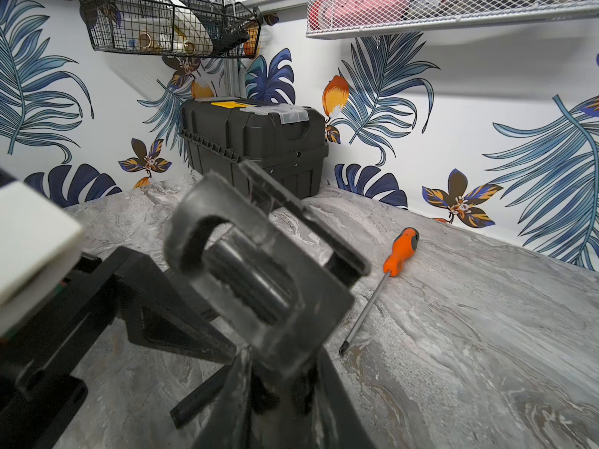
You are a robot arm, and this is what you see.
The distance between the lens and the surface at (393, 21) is 378 mm.
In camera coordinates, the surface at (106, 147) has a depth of 608 mm.
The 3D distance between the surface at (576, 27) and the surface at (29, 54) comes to 917 mm.
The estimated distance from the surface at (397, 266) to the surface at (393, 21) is 339 mm.
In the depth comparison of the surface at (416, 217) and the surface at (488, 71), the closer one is the surface at (488, 71).
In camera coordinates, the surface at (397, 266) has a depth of 377 mm.
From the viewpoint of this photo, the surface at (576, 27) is 359 mm away.
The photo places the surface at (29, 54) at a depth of 460 mm.
